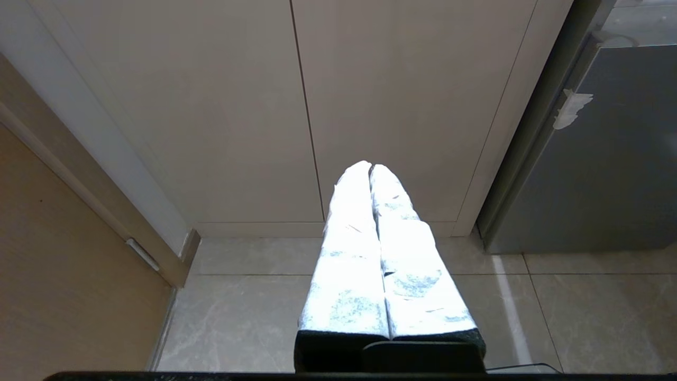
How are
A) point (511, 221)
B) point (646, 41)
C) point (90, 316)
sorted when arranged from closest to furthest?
point (646, 41) < point (90, 316) < point (511, 221)

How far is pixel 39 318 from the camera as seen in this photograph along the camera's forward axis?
688mm

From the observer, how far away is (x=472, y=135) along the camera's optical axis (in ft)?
2.936

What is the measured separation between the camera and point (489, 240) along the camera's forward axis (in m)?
1.154

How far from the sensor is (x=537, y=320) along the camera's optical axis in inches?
42.62

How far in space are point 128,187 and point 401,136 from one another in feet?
2.507

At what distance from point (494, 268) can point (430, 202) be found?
0.342 m

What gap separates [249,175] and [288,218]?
25.0 cm

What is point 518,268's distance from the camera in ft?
3.906

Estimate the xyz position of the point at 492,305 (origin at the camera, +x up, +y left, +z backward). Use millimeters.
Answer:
(-359, -502, -1125)

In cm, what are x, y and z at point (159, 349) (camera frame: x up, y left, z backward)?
(-49.1, 57.3, -108.9)

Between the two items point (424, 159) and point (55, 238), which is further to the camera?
point (424, 159)

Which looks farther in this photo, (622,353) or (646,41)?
(622,353)

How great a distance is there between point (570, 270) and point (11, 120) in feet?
5.059

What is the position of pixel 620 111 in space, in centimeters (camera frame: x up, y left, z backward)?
(17.4, -58.3, -70.9)

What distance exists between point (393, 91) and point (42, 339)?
2.992 feet

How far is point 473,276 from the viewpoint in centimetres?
118.6

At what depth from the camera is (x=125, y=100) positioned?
2.750 feet

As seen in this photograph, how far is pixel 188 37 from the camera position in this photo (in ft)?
2.337

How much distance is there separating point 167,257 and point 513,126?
1109mm

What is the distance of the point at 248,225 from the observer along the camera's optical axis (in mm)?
1286

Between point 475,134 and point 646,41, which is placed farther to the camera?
point 475,134

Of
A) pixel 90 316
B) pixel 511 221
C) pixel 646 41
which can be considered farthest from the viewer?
pixel 511 221
